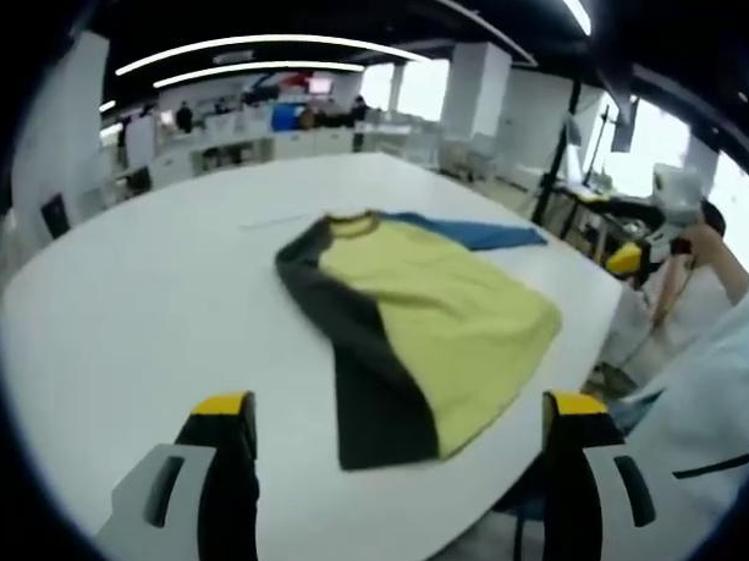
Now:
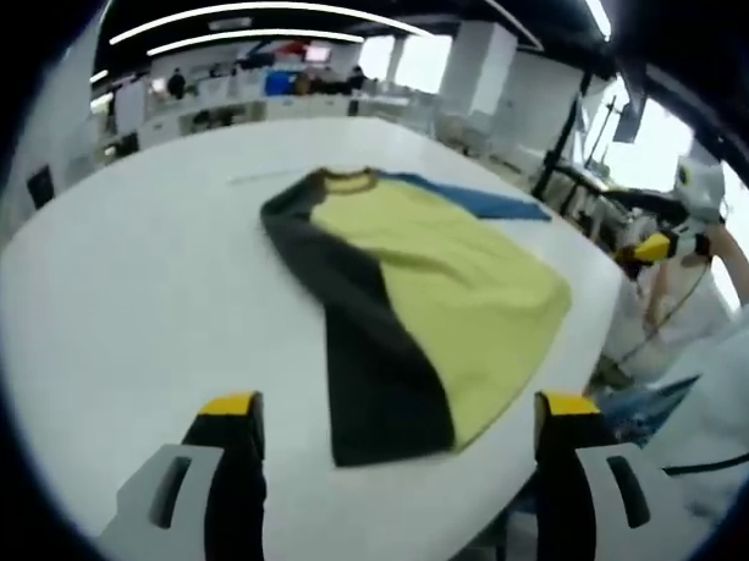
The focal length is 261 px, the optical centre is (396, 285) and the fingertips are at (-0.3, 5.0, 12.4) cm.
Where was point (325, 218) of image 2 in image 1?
[331, 263]
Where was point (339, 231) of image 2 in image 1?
[342, 275]
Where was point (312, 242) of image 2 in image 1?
[319, 288]
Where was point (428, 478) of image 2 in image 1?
[418, 482]
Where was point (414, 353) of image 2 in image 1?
[406, 381]
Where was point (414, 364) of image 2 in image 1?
[407, 390]
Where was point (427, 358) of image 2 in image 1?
[417, 385]
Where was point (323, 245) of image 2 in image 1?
[328, 289]
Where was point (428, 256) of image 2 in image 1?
[421, 293]
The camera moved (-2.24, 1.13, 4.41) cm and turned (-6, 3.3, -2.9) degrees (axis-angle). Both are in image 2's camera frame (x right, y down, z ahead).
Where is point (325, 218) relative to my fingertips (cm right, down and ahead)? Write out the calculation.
Match in image 1: (331, 263)
Lens distortion: too large to triangulate
Depth ≈ 32.8 cm
Right of the camera ≈ -9.4 cm
Down from the camera ≈ -8.8 cm
From the fingertips = (right, down, depth) - fingertips = (-9.4, -8.8, 32.8) - (-0.3, 5.0, 12.4) = (-9.1, -13.8, 20.4) cm
Between the fingers? no
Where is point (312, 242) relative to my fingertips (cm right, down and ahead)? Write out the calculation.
Match in image 1: (319, 288)
Lens distortion: too large to triangulate
Depth ≈ 25.9 cm
Right of the camera ≈ -8.8 cm
Down from the camera ≈ -4.4 cm
From the fingertips = (right, down, depth) - fingertips = (-8.8, -4.4, 25.9) - (-0.3, 5.0, 12.4) = (-8.5, -9.4, 13.5) cm
Between the fingers? no
